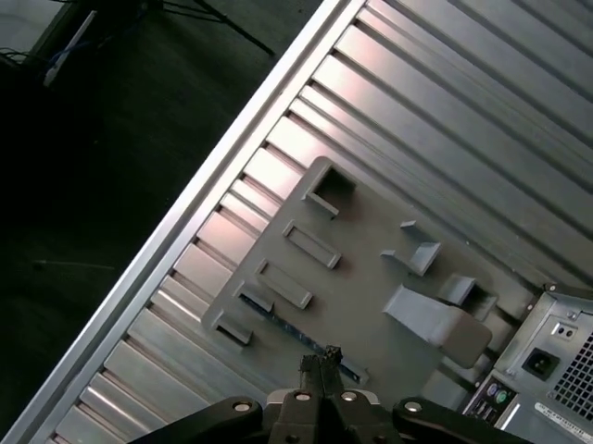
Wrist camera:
Tell me the distance between the camera and the spot at pixel (225, 420). Use mm. A rough figure will do. Digits only. -> 100
Tell me the distance between the camera and the spot at pixel (240, 242). Use mm. A rough figure will do. Digits only. -> 368
Tell me the distance between the camera and the ram at (283, 324). Use mm. A rough figure will do. Digits only. -> 356
Tell me the distance between the camera and the spot at pixel (585, 245). Use mm. A rough figure will do. Digits only. -> 372
Tell me the distance between the camera and the spot at pixel (314, 275). Use mm. A rough figure will do. Digits only. -> 360
